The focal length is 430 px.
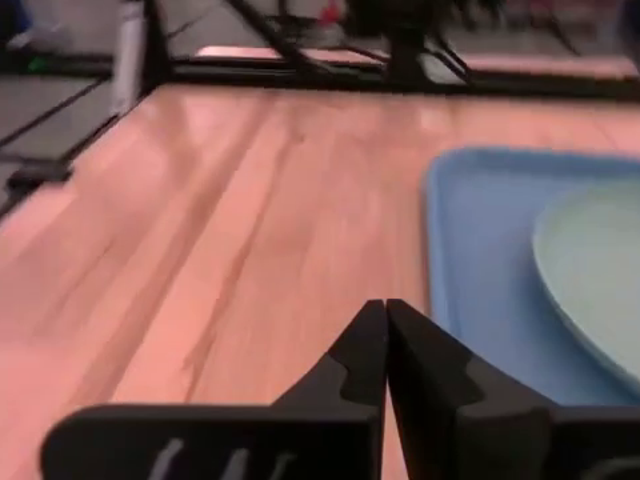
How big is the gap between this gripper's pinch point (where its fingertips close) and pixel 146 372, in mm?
209

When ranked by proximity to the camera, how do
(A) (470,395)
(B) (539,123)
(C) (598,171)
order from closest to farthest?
(A) (470,395) < (C) (598,171) < (B) (539,123)

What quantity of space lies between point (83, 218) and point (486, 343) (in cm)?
34.9

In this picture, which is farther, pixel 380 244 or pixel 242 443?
pixel 380 244

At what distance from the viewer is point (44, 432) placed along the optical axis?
0.24 metres

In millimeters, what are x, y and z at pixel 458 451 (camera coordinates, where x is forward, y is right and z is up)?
(55, 18, -28)

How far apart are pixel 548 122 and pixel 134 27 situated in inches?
21.56

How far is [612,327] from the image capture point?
0.906ft

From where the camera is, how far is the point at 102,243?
14.25 inches

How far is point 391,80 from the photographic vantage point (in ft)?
1.93

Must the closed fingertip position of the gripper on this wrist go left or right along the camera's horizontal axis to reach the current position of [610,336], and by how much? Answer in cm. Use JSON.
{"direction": "right", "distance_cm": 17.4}

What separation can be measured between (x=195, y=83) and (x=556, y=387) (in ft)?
1.94

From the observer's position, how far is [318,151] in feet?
1.55

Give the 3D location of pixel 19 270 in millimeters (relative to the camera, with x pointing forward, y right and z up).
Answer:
(340, -231, -23)

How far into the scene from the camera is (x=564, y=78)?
595mm

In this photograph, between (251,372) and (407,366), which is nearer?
(407,366)

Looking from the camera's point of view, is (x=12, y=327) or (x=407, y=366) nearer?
(x=407, y=366)

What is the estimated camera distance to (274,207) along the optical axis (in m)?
0.40

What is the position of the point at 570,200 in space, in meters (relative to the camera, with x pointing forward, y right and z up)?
(0.347, 0.208, 0.033)

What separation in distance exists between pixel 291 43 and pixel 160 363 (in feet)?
1.54

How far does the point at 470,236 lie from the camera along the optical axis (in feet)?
1.17

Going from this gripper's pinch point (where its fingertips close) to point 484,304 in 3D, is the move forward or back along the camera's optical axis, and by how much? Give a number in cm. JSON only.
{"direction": "forward", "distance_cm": 19.1}

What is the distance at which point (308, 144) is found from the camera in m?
0.49

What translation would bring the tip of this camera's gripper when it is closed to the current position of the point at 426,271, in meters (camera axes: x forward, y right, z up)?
(0.219, 0.066, -0.005)

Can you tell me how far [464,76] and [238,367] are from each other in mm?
512

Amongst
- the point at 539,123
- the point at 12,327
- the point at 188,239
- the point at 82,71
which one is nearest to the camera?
the point at 12,327

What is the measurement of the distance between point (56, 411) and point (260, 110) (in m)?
0.41
